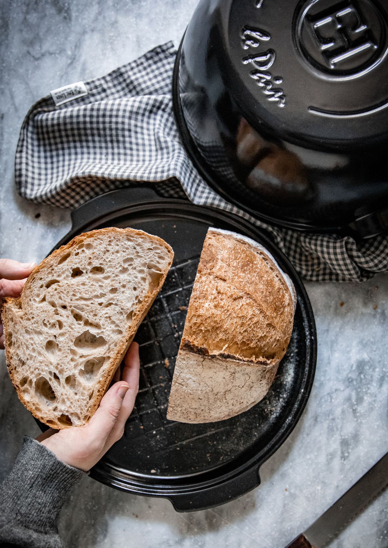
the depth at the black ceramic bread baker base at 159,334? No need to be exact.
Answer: 21 in
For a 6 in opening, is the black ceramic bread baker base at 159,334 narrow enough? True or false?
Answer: False
